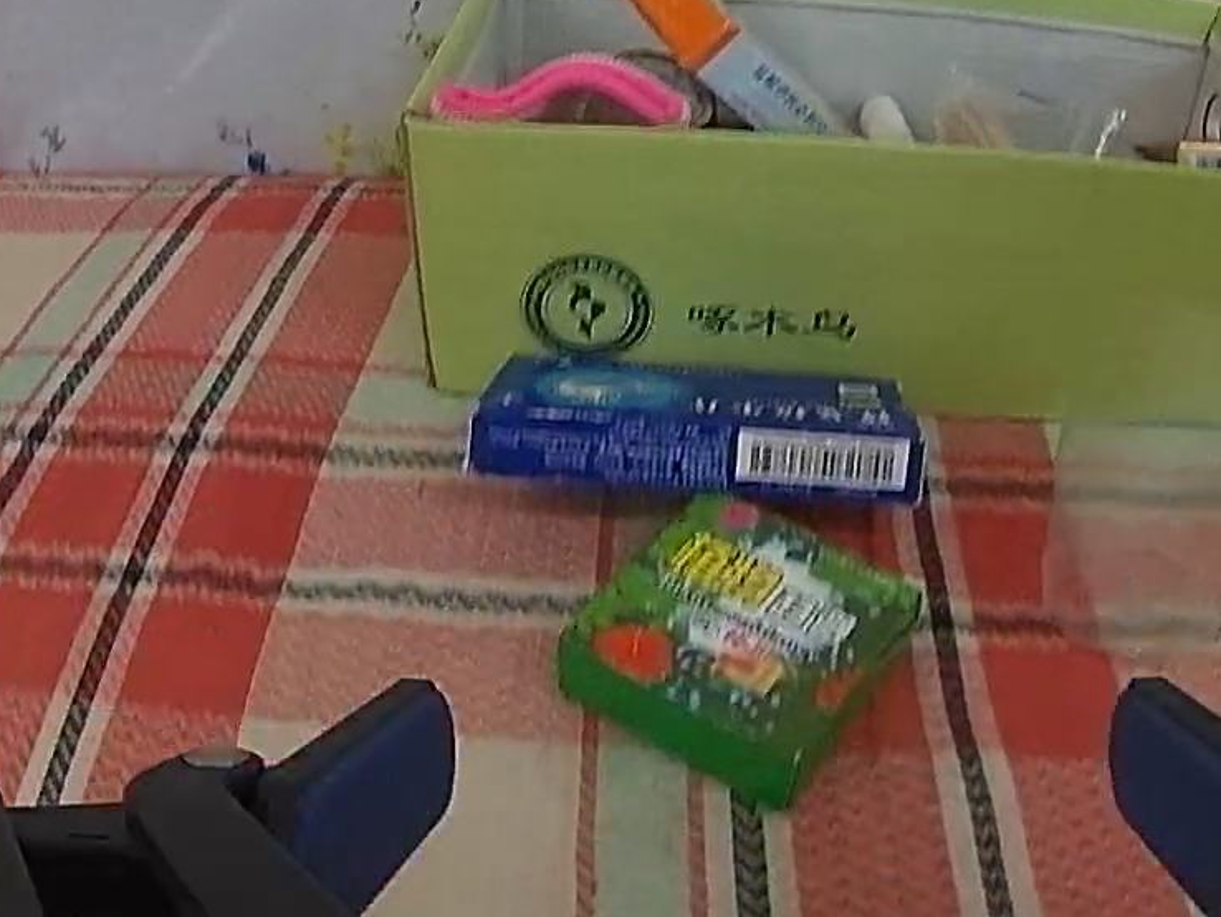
The green open box near (882, 287) — depth in centimeters? Just the number.
Answer:
32.7
Length of the blue carton near (695, 431) in centimeters? Just the number.
Answer:
10.7
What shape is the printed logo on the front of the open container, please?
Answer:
Round, like a circle
Let me know whether the small green packet near (742, 643) exceeds 14cm in width. Reply YES or NO.
Answer:
NO
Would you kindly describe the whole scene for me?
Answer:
An open container filled with assorted items stands on a checked cloth, with two smaller packages lying in front of it. The jaws of a gripper reach in from the lower left and lower right. Behind the container is a pale surface with small floral markings.
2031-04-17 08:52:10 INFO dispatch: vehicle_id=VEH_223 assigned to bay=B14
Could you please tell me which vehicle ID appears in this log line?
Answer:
VEH_223
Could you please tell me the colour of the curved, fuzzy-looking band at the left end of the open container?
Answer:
The curved band is bright pink.
Could you tell me how far apart the blue carton near (695, 431) and the green open box near (882, 287) really are in centimeters? Just the number.
Answer:
7.2
